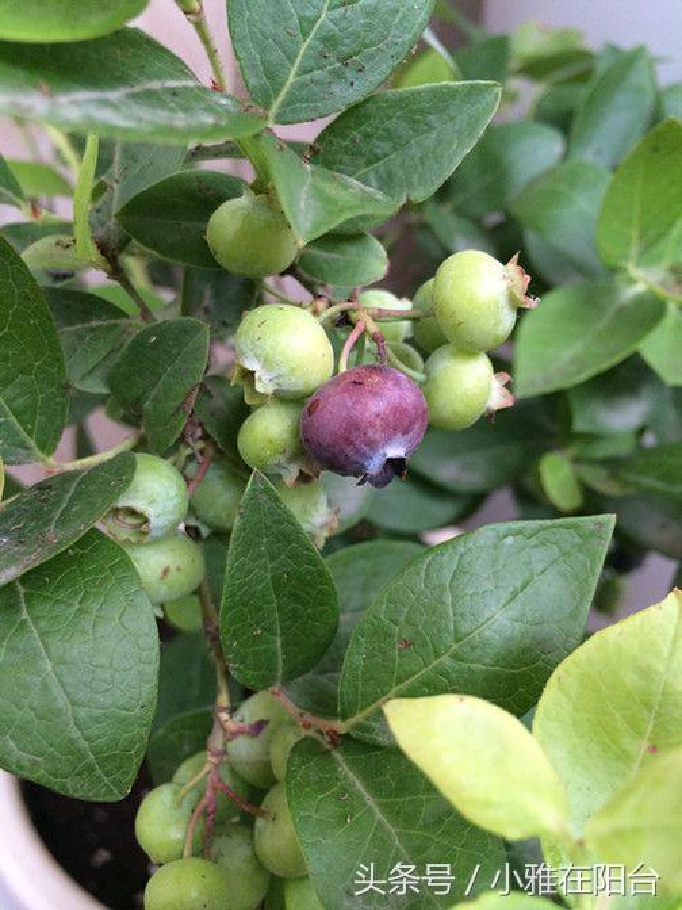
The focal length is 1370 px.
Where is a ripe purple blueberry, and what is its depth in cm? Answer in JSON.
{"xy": [366, 424], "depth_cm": 15.5}
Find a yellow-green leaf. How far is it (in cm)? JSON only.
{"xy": [482, 763], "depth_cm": 13.5}
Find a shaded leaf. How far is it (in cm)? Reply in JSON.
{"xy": [275, 595], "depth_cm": 17.5}
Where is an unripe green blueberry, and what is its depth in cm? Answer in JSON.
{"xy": [478, 299], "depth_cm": 16.3}
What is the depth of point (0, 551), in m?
0.164
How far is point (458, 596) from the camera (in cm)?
16.9
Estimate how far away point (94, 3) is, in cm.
14.4
